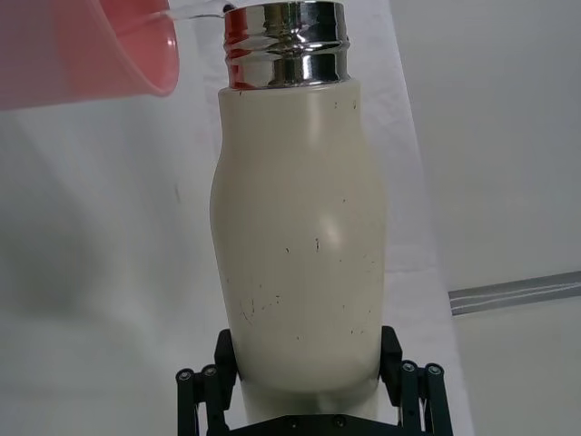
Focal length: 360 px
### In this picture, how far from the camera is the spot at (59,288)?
17.2 cm

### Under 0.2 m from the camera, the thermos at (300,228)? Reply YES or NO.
YES

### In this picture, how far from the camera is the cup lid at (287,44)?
10.5 cm

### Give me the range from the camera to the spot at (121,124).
26.4 cm

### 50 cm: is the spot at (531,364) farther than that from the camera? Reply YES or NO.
YES

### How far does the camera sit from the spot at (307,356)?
13.9 cm

